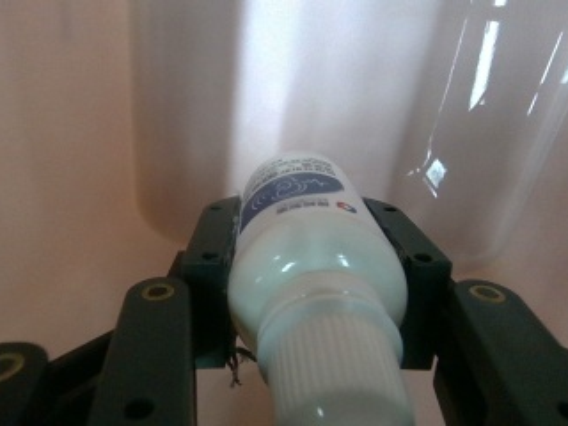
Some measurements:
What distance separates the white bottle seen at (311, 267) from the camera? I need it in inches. 2.7 inches.
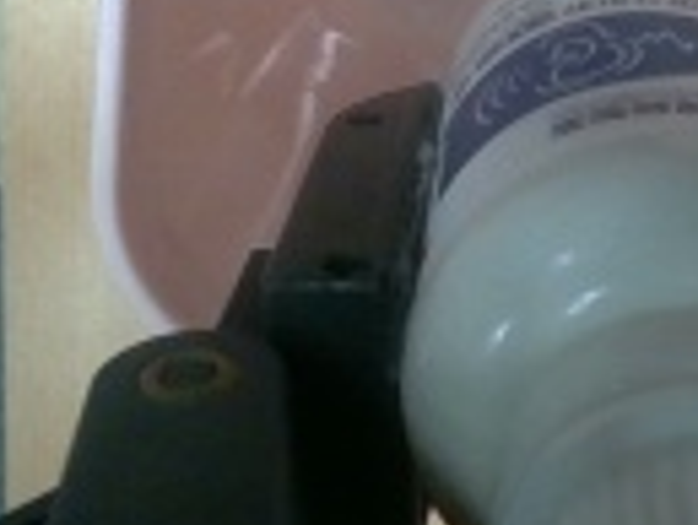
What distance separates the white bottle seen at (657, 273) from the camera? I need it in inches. 2.6 inches.
